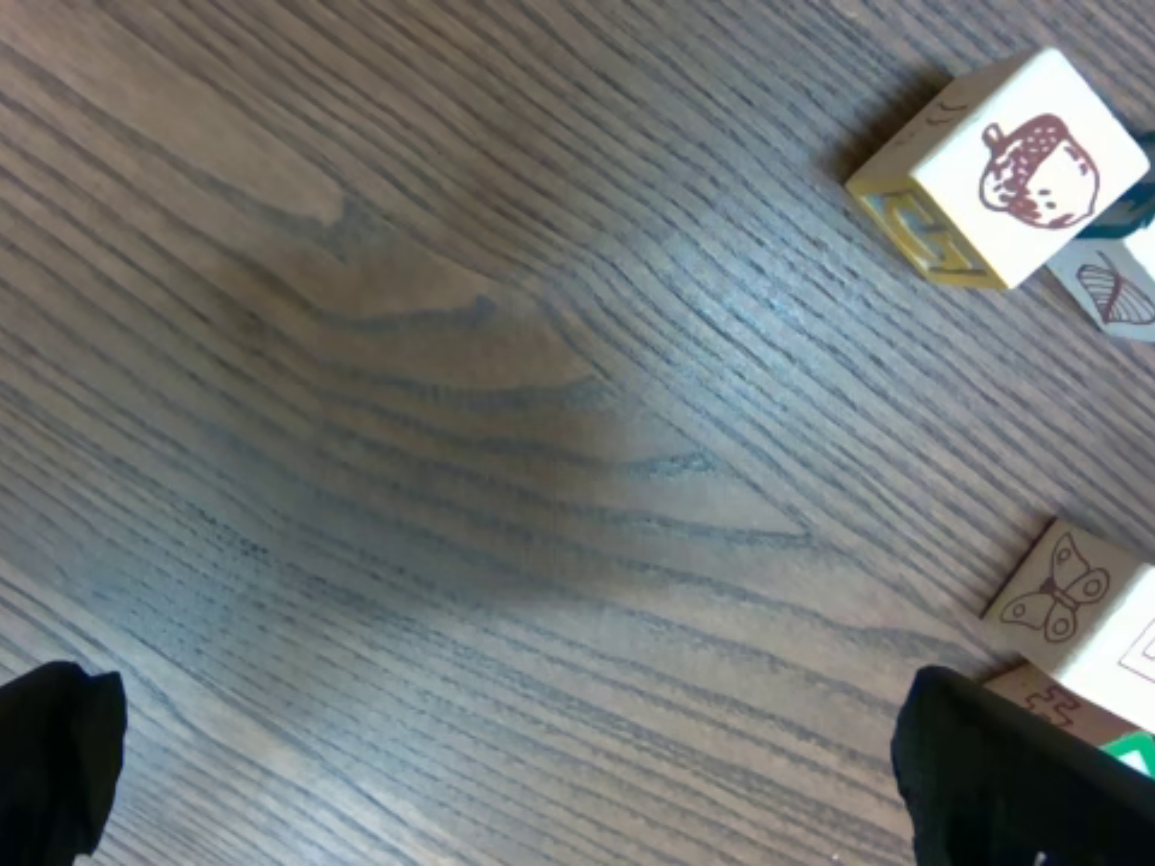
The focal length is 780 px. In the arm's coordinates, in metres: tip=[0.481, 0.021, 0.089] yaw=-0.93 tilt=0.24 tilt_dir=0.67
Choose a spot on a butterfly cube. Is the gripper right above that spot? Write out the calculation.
Butterfly cube: pixel (1127, 633)
Where the gripper would land: (480, 493)
Gap right in the image ≈ 0.134 m
Gap up in the image ≈ -0.020 m
Image right, in the arm's axes = (cos(yaw), sin(yaw)) = (cos(-0.93), sin(-0.93)) = (0.598, -0.802)
Image up, in the arm's axes = (-sin(yaw), cos(yaw)) = (0.802, 0.598)
Move = gap right × image right + gap up × image up = 0.134 × (0.598, -0.802) + (-0.020) × (0.802, 0.598) = (0.064, -0.119) m
Goal = tip + move = (0.481, 0.021) + (0.064, -0.119) = (0.545, -0.098) m
Length of the move = √(0.064² + (-0.119)²) = 0.135 m
Lined up (within 0.02 m)? 0.135 ≥ 0.02, so no
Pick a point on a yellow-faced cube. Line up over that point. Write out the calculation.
Yellow-faced cube: pixel (1014, 159)
Where the gripper would land: (480, 493)
Gap right in the image ≈ 0.095 m
Gap up in the image ≈ 0.072 m
Image right, in the arm's axes = (cos(yaw), sin(yaw)) = (cos(-0.93), sin(-0.93)) = (0.598, -0.802)
Image up, in the arm's axes = (-sin(yaw), cos(yaw)) = (0.802, 0.598)
Move = gap right × image right + gap up × image up = 0.095 × (0.598, -0.802) + 0.072 × (0.802, 0.598) = (0.115, -0.033) m
Goal = tip + move = (0.481, 0.021) + (0.115, -0.033) = (0.596, -0.012) m
Length of the move = √(0.115² + (-0.033)²) = 0.120 m
Already lined up (within 0.02 m)? 0.120 ≥ 0.02, so no
